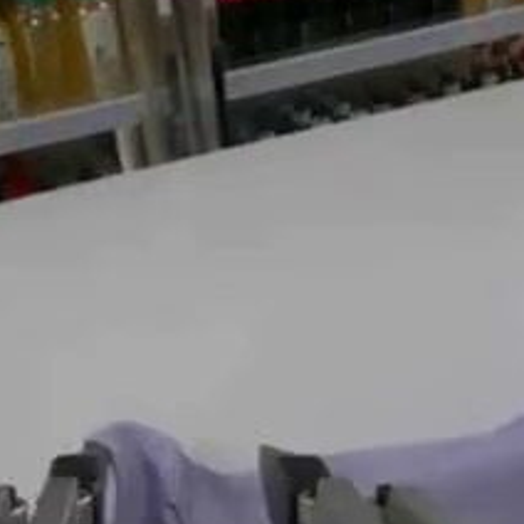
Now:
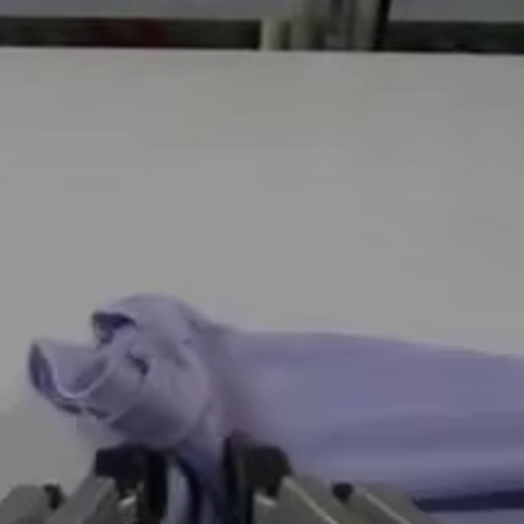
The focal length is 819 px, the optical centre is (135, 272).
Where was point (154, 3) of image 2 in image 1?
[6, 139]
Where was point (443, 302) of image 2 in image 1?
[356, 396]
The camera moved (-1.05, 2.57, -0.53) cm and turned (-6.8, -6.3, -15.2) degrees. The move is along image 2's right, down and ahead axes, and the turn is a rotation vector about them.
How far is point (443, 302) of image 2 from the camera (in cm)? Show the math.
Match in image 1: (356, 396)
Lens distortion: small
Corrected for the turn = (356, 396) rotated by (6.8, 6.3, 15.2) degrees = (422, 368)
Disparity in y = 368 − 302 = 66 px
Pixels from centre = 368 − 272 = 96 px
Depth = (focal length × move down − pixels from centre × move ahead) ÷ disparity = (819 × 2.57 − 96 × (-0.53)) ÷ 66 = (2104.83 − (-50.88)) ÷ 66 = 2155.71 ÷ 66 = 32.7 cm
